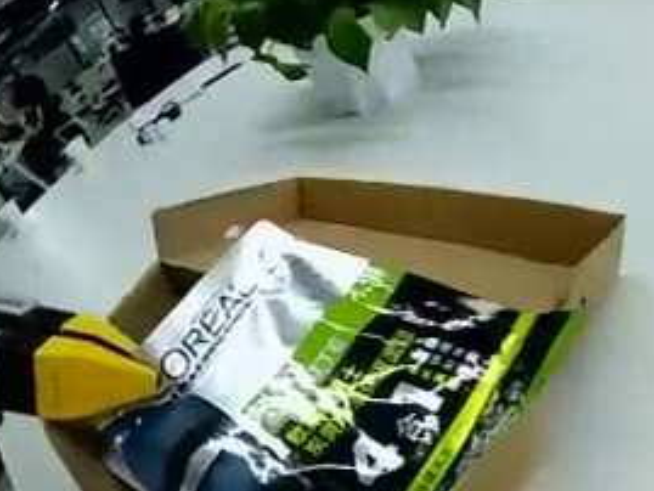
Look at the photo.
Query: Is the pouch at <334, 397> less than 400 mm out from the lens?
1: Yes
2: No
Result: 1
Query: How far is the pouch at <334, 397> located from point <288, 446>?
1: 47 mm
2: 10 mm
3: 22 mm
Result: 3
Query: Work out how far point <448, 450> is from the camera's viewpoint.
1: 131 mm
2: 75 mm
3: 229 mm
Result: 1
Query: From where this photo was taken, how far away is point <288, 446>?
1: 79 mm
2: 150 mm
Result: 2
